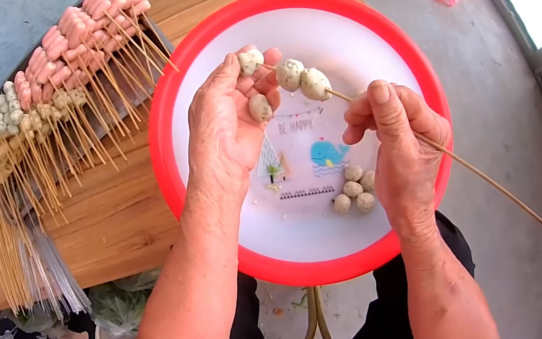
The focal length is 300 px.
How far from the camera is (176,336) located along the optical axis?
23.4 centimetres

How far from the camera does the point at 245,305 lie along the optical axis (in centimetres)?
36.7

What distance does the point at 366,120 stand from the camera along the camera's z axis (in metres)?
0.242

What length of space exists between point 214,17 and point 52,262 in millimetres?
544

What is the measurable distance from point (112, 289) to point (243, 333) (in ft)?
1.631

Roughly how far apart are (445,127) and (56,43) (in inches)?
21.13

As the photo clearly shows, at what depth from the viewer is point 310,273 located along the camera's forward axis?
32.4 centimetres

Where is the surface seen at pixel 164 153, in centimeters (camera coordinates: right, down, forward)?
(-12.9, -2.0, 35.5)

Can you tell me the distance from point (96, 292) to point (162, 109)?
61.5cm

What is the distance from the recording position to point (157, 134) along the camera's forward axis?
0.355 meters

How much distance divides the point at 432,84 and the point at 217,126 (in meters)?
0.278

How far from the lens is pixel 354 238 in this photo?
0.408 m

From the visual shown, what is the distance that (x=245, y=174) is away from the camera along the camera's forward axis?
0.897 feet

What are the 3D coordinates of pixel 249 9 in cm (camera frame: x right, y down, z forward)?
(-2.2, -21.8, 37.1)

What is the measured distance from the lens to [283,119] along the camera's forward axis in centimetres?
46.3

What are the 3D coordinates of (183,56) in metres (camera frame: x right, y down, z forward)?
(-0.110, -0.150, 0.365)

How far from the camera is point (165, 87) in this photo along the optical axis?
362 millimetres
